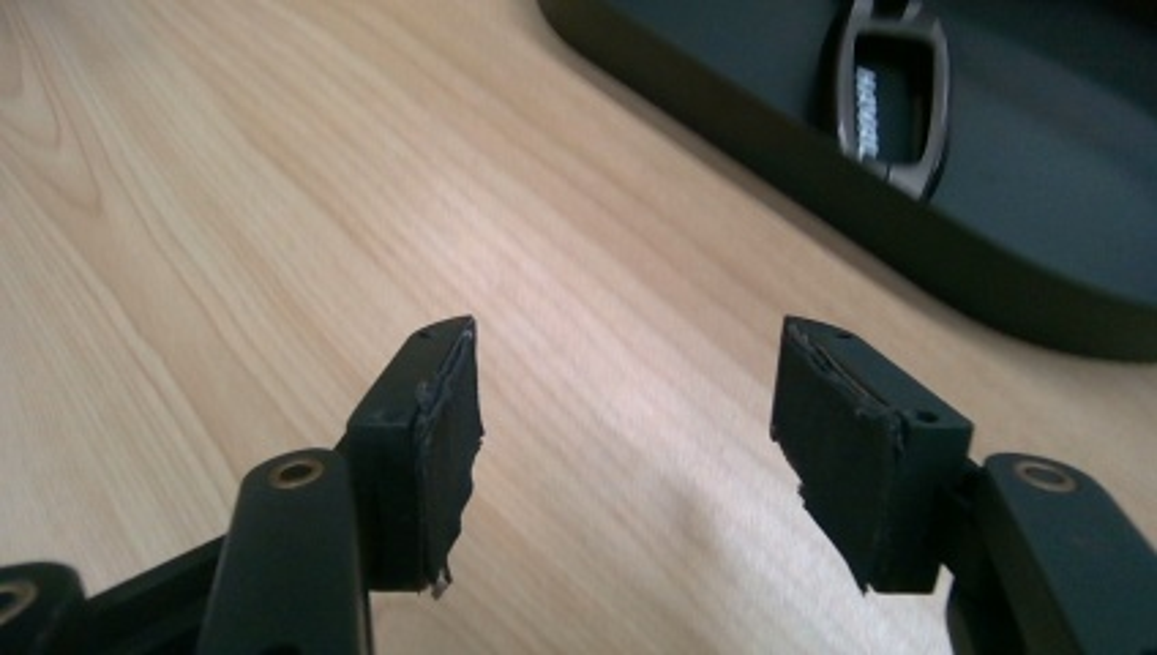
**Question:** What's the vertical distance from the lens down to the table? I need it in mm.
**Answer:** 157

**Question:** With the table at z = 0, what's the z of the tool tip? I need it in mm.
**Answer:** 53

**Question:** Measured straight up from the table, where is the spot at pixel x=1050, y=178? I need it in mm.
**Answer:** 0

